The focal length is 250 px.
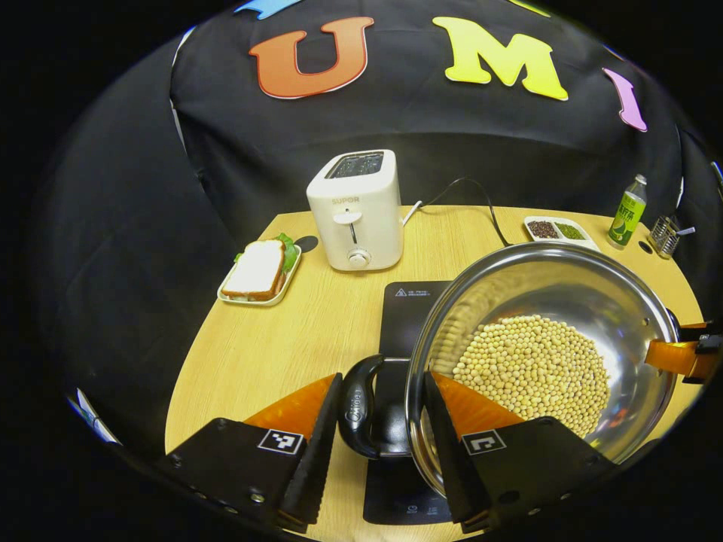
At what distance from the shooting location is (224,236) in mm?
649

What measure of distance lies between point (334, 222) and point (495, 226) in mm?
321

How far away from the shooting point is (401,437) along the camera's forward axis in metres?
0.145

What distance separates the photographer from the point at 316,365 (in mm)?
266

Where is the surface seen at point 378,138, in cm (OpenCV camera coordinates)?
(2.8, -33.9, 46.5)

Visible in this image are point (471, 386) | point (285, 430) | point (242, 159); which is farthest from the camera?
point (242, 159)

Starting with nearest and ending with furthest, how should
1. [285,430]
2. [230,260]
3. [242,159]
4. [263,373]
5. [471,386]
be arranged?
[285,430] < [471,386] < [263,373] < [242,159] < [230,260]

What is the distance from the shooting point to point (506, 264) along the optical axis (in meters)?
0.161

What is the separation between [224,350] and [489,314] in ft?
1.142

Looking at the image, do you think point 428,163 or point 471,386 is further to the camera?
point 428,163

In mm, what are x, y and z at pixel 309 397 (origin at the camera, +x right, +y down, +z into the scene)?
(-29, 74, 107)

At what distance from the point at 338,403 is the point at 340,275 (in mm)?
283

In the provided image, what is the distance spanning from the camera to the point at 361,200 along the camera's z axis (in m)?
0.279

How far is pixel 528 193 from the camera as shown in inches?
19.34

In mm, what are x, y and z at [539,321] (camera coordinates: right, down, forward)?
(167, 54, 177)

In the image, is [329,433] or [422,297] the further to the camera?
[422,297]

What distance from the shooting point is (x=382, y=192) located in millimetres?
276

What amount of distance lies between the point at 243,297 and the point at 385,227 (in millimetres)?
246

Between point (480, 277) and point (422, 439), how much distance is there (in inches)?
5.08

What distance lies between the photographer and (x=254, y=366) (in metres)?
0.273

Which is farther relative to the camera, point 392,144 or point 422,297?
point 392,144

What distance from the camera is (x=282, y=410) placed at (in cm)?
9.1

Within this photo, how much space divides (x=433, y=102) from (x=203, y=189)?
651 millimetres
